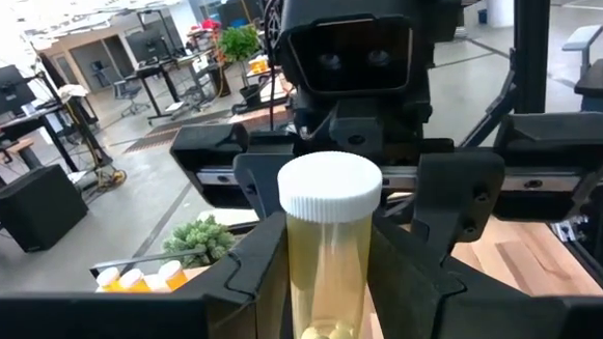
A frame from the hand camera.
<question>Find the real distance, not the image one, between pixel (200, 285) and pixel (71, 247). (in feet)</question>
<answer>11.0</answer>
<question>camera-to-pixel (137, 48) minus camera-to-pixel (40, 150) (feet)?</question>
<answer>4.4</answer>
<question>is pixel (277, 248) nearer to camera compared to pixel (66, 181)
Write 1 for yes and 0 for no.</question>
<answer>1</answer>
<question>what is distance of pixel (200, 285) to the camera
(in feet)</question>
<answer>0.2</answer>
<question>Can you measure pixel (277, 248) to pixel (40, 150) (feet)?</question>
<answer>15.0</answer>
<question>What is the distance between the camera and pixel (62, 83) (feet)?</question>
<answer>13.9</answer>
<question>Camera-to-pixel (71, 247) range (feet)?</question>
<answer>9.0</answer>
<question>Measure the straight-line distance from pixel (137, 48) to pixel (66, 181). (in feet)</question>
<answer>8.9</answer>
